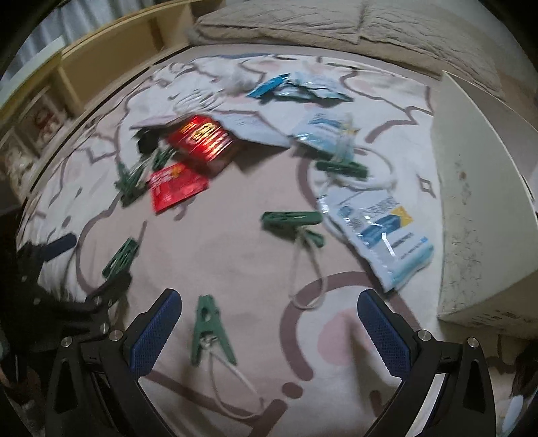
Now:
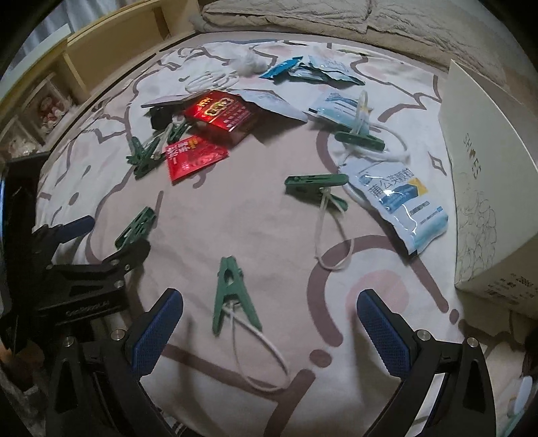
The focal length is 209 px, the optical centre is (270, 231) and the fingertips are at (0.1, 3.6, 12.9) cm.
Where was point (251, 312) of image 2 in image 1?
[226, 347]
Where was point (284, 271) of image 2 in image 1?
[258, 309]
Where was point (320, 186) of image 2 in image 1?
[294, 225]
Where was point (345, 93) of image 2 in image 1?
[331, 113]
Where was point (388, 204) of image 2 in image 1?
[367, 238]
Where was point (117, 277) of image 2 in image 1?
[100, 316]
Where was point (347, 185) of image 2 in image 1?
[326, 218]
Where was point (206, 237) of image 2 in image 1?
[185, 271]
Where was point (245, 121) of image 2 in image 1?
[226, 150]
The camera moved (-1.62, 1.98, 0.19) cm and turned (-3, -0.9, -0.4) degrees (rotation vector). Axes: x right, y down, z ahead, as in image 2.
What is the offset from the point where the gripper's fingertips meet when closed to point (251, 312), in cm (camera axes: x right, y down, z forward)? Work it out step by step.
Match in image 1: (226, 347)
Lens distortion: too large to triangulate
Estimated depth ≈ 12.3 cm
Right of the camera ≈ -1.2 cm
Down from the camera ≈ 5.0 cm
Offset = (right, down, depth) - fingertips = (-1.2, 5.0, 12.3) - (0.1, 3.6, 12.9) = (-1.3, 1.4, -0.6) cm
Between the fingers? maybe
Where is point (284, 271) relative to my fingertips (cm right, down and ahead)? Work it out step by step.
Match in image 1: (258, 309)
Lens distortion: too large to triangulate
Estimated depth ≈ 13.9 cm
Right of the camera = (x - centre x) · depth / focal length = (284 - 270) · 13.9 / 209 = 0.9 cm
Down from the camera = (y - centre y) · depth / focal length = (271 - 231) · 13.9 / 209 = 2.7 cm
Offset = (right, down, depth) - fingertips = (0.9, 2.7, 13.9) - (0.1, 3.6, 12.9) = (0.8, -0.9, 1.0) cm
Between the fingers? maybe
